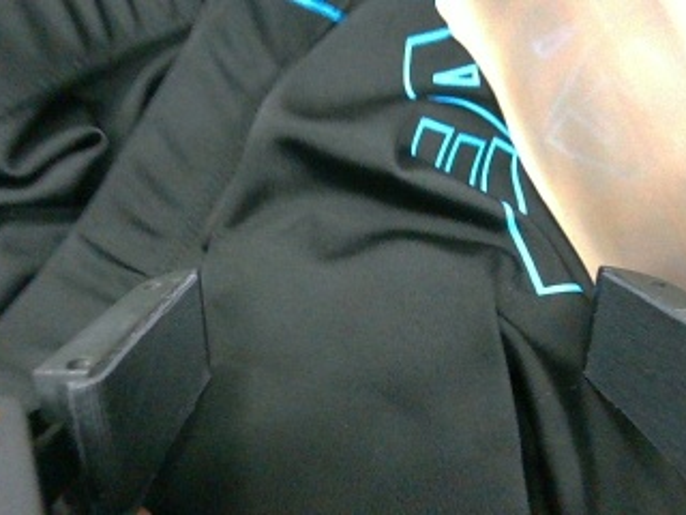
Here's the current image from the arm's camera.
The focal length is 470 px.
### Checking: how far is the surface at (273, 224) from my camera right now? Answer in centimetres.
12.8 centimetres

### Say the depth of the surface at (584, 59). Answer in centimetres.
14.2 centimetres

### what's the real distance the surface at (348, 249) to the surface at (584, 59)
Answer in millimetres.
96 millimetres

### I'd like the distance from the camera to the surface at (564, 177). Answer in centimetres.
14.5 centimetres

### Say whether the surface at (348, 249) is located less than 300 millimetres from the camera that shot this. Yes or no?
yes

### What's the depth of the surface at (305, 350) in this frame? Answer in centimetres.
12.9 centimetres

